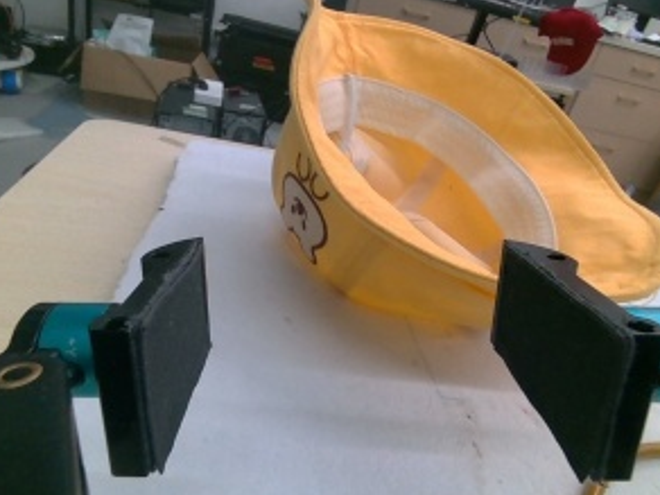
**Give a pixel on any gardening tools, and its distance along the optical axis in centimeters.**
not in view

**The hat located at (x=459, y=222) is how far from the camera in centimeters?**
~31.4cm

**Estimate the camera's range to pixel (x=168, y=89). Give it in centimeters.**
~157.1cm

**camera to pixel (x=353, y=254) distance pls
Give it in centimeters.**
~21.4cm

